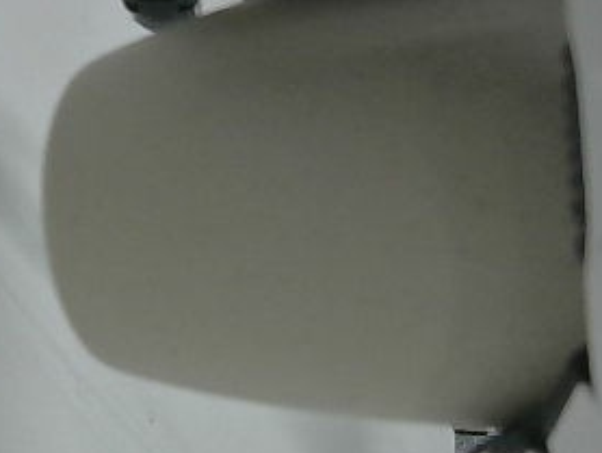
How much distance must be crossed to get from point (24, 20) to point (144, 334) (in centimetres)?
25.1

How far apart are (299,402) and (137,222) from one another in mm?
31

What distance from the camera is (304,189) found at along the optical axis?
0.115 m

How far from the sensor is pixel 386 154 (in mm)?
110

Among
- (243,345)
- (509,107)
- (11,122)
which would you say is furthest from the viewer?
(11,122)

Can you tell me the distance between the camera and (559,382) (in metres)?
0.106

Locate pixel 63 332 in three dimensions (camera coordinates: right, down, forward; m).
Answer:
(-0.086, 0.038, 0.363)

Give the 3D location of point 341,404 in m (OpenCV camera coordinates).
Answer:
(0.005, 0.022, 0.125)

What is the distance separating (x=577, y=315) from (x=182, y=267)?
48 mm

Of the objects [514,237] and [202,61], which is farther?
[202,61]

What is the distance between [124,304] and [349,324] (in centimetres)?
3.5

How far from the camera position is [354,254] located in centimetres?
11.3

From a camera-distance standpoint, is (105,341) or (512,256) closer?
(512,256)

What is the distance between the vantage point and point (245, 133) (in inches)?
4.71

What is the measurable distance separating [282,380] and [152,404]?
0.312 m

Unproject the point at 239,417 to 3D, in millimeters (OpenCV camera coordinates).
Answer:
(-32, 99, 527)

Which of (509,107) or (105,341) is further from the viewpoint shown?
(105,341)

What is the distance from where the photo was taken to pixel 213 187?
4.80 inches

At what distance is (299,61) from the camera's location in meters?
0.118

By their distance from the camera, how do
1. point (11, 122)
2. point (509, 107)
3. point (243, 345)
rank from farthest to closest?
point (11, 122)
point (243, 345)
point (509, 107)

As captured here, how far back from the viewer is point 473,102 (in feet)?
0.349

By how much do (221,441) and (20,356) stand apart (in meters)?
0.186

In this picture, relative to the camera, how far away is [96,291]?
0.448ft
